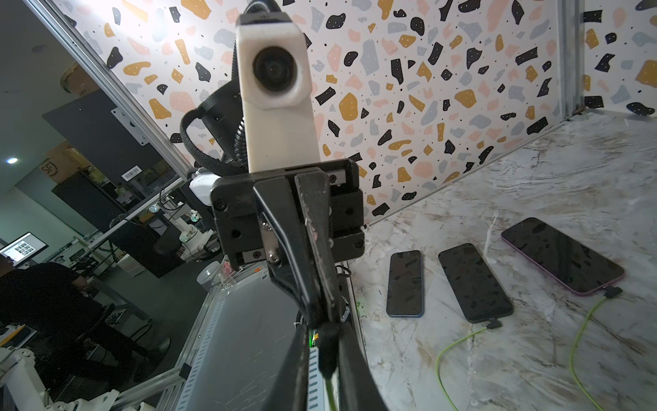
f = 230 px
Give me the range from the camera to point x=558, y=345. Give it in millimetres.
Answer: 307 millimetres
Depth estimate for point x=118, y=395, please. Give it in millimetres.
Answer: 670 millimetres
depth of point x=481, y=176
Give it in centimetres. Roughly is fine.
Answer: 61 centimetres
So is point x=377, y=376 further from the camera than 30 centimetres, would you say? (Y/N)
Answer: Y
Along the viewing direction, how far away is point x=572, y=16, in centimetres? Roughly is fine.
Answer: 54 centimetres
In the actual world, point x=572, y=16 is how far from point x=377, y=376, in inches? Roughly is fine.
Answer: 33 inches
